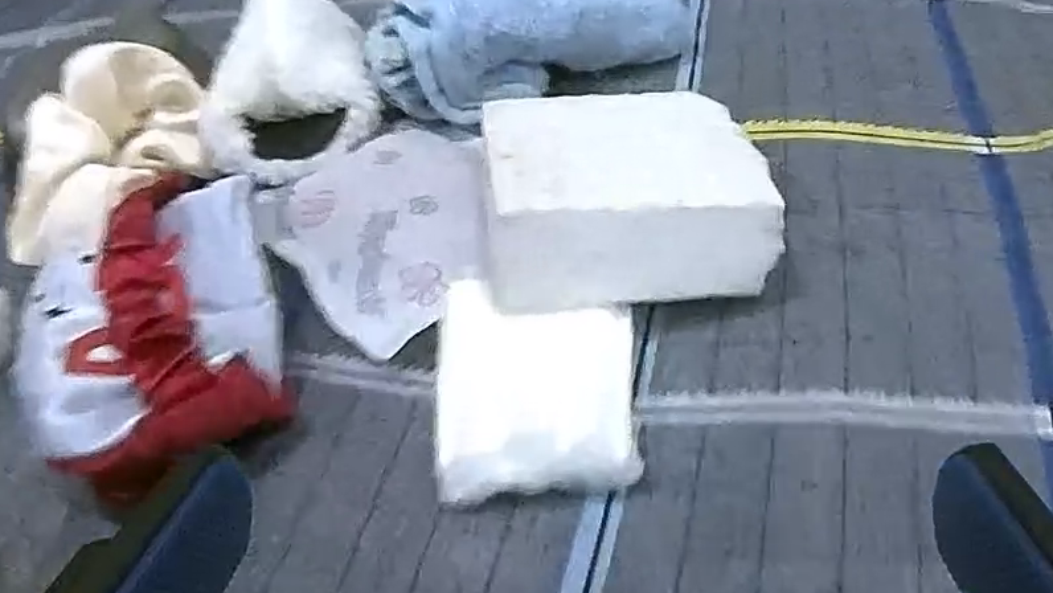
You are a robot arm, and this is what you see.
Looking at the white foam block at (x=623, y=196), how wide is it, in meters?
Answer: 0.068 m
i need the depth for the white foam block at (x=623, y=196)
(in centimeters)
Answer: 18.7 cm
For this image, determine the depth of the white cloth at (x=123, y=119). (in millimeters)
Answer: 254 mm
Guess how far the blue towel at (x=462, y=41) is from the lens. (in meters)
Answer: 0.257 m
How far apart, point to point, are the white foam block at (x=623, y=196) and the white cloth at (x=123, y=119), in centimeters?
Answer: 18.9 cm
